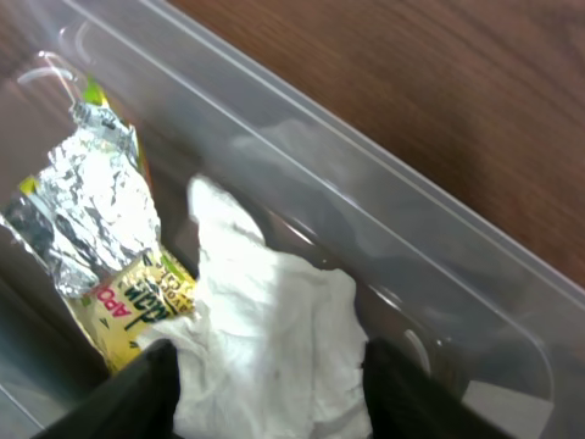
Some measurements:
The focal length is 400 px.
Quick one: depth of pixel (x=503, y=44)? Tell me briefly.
Around 26.4 centimetres.
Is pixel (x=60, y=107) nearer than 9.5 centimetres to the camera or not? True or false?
False.
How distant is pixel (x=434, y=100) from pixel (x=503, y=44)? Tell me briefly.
Just about 6.7 centimetres.
